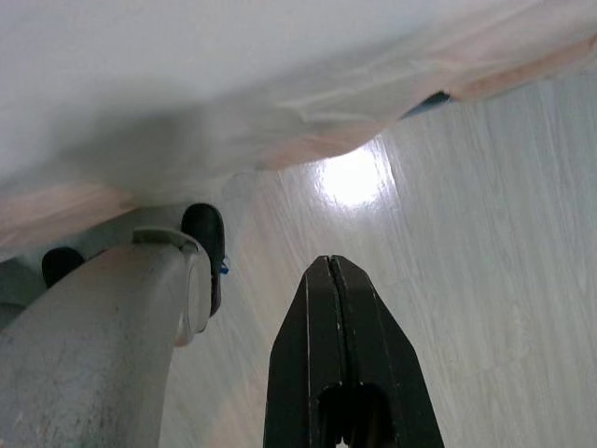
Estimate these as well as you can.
distance from the surface at [300, 216] to the pale wood floor at pixel [485, 243] is roughly 14 inches
distance from the surface at [447, 26] to the surface at [462, 361] is roughly 29 inches
distance from the surface at [431, 310] to the surface at [92, 390] is roughly 26 inches
distance from the surface at [230, 329] to the surface at [313, 291] is roughly 24 inches
Looking at the surface at [431, 310] and the surface at [313, 291], the one further back is the surface at [431, 310].
How much farther the pale wood floor at pixel [485, 243] is than the surface at [92, 390] from the camera: 22 inches.
The surface at [447, 26] appears at a camera distance of 6 inches.
